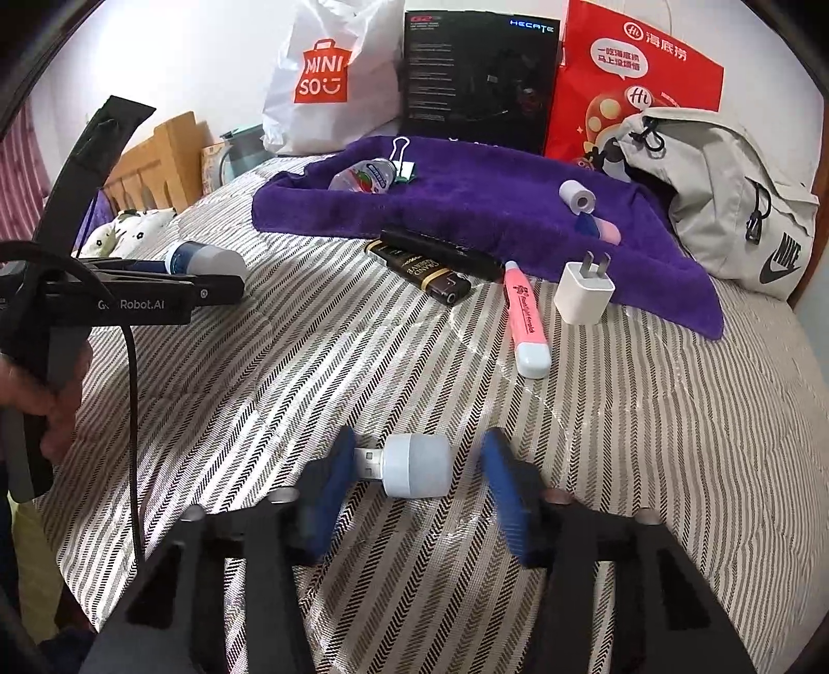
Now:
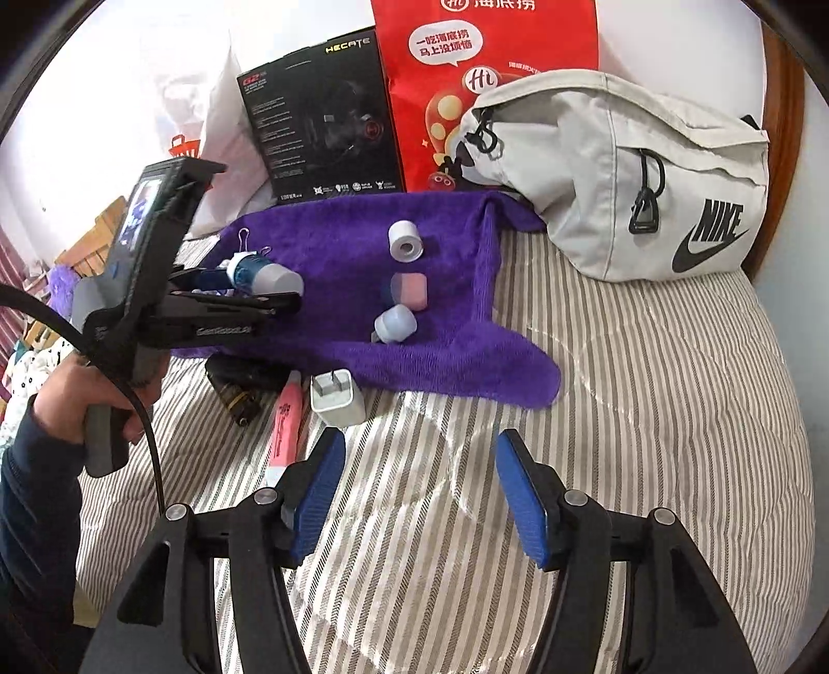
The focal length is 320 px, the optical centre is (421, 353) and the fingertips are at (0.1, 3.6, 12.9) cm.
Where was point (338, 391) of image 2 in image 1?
[597, 277]
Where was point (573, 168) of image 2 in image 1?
[714, 182]
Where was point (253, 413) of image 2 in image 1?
[464, 291]
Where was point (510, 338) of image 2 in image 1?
[706, 276]
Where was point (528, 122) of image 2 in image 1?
[680, 141]
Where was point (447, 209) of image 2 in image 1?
[603, 186]
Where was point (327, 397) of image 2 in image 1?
[589, 280]
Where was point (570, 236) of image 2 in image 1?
[701, 233]
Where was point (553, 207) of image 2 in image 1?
[687, 209]
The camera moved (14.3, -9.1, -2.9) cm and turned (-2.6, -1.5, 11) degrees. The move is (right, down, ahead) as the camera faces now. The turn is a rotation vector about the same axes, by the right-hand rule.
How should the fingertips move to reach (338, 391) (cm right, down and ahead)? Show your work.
In image 1: (597, 277)
Lens distortion: too large to triangulate
Estimated depth: about 18.3 cm
Right of the camera: about -4.9 cm
Down from the camera: about 2.2 cm
Offset = (right, down, depth) - fingertips = (-4.9, 2.2, 18.3) - (0.1, 3.6, 12.9) = (-5.0, -1.4, 5.4) cm
Is that point where the fingertips would close? no
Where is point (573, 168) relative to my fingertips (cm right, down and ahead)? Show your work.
In image 1: (714, 182)
Lens distortion: too large to triangulate
Estimated depth: about 19.1 cm
Right of the camera: about 11.5 cm
Down from the camera: about -13.9 cm
Offset = (right, down, depth) - fingertips = (11.5, -13.9, 19.1) - (0.1, 3.6, 12.9) = (11.4, -17.5, 6.2) cm
Is that point where the fingertips would close? no
